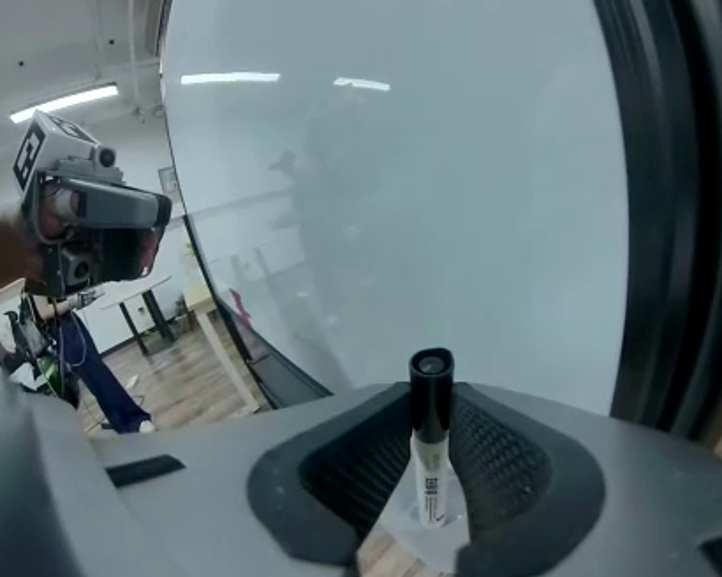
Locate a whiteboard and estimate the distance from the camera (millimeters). (388, 166), 108 millimeters
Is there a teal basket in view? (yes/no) no
